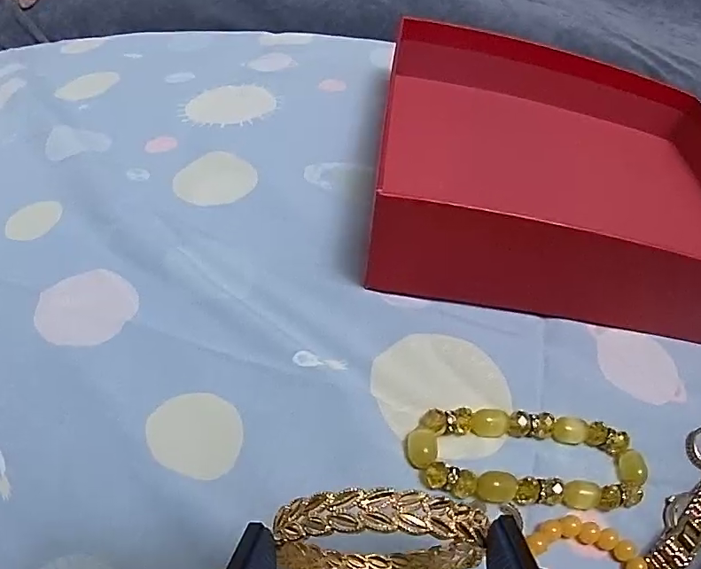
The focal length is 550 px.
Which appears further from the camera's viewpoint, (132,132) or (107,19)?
(107,19)

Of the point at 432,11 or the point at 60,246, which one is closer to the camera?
the point at 60,246

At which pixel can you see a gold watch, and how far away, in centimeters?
[697,519], 15.4 centimeters

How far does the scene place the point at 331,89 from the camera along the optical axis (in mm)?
371

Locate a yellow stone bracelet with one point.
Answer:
(527, 457)

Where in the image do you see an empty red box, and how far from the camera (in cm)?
(562, 195), 29.7 cm

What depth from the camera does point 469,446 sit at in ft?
0.583

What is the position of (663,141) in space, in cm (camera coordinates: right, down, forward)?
(25.0, -12.9, 38.6)

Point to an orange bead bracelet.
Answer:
[596, 540]

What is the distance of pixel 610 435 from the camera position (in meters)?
0.179

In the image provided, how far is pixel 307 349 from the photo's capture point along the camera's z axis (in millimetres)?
202

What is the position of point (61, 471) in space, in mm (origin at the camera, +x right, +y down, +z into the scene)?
(-98, 58, 157)

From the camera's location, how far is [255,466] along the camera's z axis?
6.53 inches

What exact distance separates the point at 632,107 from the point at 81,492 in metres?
0.436

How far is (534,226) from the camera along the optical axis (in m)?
0.192

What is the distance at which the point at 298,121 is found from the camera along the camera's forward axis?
331 millimetres

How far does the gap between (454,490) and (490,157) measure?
218 mm

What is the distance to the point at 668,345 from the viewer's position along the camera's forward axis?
220 mm

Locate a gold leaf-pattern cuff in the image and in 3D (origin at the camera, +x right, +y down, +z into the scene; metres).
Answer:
(376, 547), at (0.007, 0.074, 0.141)

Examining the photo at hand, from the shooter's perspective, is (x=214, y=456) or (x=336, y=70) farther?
(x=336, y=70)

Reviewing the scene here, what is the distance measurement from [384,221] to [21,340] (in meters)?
0.153

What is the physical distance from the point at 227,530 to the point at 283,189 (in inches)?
6.95
